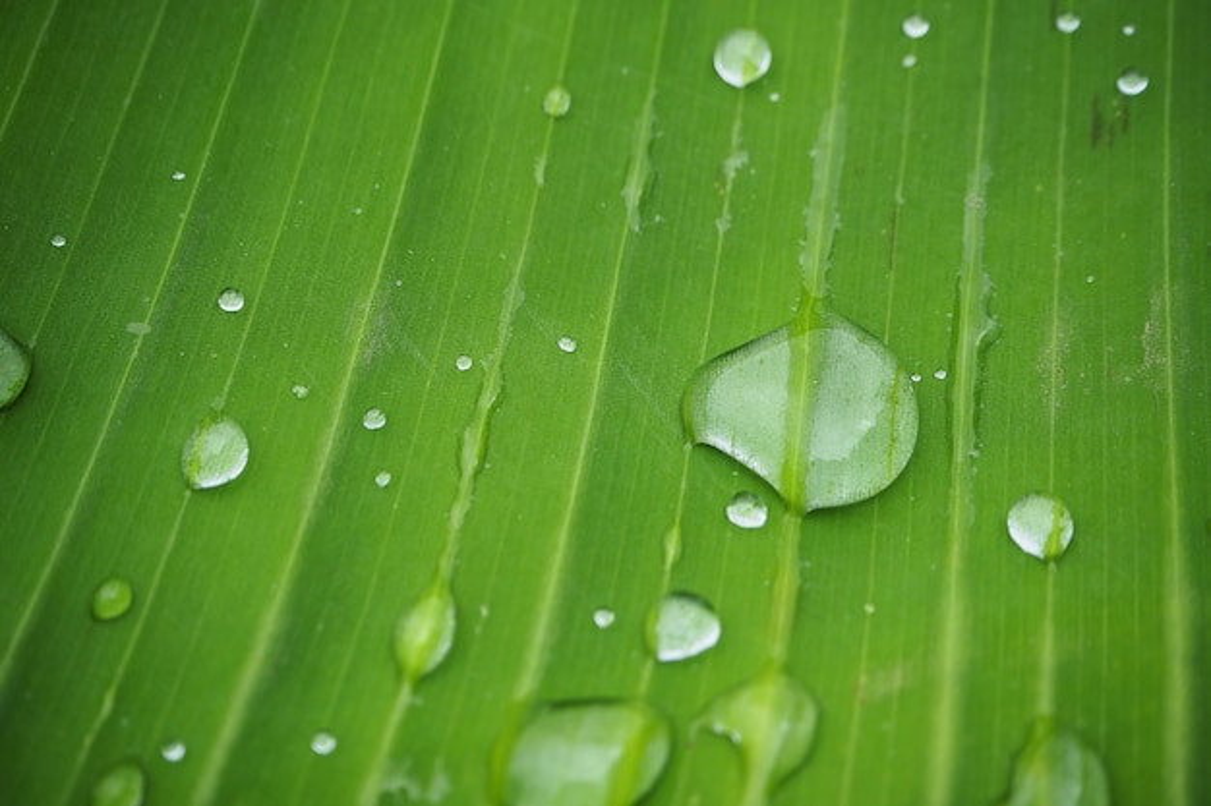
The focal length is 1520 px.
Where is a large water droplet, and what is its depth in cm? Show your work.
Pixel: (809, 410)
Endpoints: (687, 389), (915, 431)
Apparent size = √((915 − 687)² + (431 − 389)²) = 232 px
Actual size ≈ 1.2 cm
Distance = focal length × actual size / apparent size = 1520 × 1.2 / 232 = 7.9 cm
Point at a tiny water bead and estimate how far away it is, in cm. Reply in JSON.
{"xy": [213, 453], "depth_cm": 7.7}
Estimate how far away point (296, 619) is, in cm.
7.5
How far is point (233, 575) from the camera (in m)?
0.075
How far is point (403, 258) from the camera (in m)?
0.083
